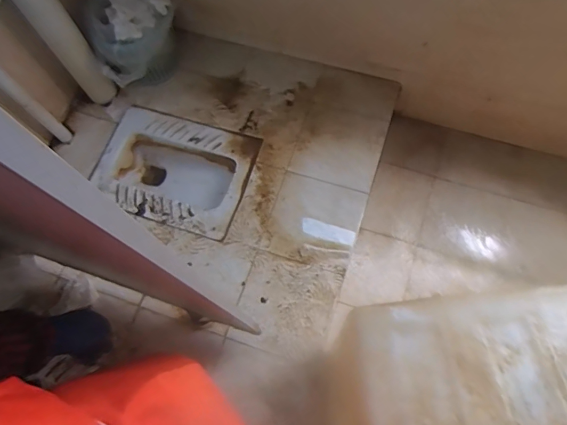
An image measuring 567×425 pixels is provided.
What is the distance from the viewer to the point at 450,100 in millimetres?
1652

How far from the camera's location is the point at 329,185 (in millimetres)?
1498

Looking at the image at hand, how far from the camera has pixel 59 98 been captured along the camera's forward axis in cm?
157.8

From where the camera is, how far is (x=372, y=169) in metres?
1.511

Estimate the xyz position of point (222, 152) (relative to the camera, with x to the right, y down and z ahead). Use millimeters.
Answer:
(-227, -223, 1572)

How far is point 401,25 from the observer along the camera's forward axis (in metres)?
1.431

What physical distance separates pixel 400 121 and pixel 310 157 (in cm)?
51.8

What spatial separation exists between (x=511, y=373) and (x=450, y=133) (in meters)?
1.236

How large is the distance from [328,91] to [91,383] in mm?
1368

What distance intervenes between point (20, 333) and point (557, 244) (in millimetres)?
1726

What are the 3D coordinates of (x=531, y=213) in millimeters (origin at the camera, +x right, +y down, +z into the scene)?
(970, 3, 1655)

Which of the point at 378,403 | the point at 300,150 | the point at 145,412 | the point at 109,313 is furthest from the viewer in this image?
the point at 300,150

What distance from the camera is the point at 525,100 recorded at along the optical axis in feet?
5.106

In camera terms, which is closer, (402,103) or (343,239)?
(343,239)

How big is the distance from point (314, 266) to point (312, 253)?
0.043 metres

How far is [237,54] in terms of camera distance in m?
1.653

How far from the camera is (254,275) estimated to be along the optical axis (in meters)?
1.400

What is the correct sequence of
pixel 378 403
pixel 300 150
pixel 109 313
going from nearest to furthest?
pixel 378 403 → pixel 109 313 → pixel 300 150

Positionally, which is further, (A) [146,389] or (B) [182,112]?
(B) [182,112]

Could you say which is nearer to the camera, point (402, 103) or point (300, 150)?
point (300, 150)

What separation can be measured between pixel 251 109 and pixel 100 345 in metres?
1.142

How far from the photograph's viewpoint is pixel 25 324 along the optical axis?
503 millimetres

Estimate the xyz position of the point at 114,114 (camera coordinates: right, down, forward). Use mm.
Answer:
(-657, -380, 1644)
